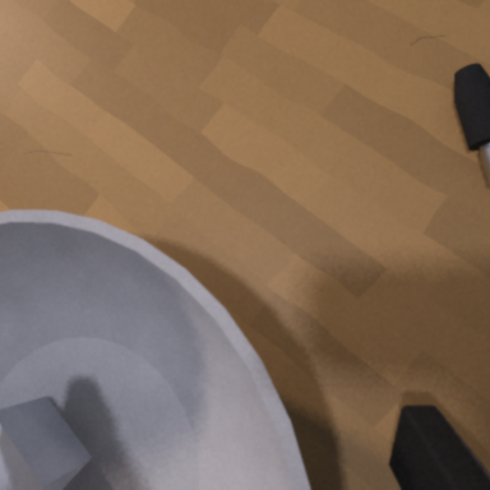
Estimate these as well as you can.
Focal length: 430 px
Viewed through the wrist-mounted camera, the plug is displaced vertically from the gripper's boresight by 0.063 m up.
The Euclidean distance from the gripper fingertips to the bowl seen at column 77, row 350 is 0.052 m.
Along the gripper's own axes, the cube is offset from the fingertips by 0.041 m left, 0.016 m down and 0.011 m forward.
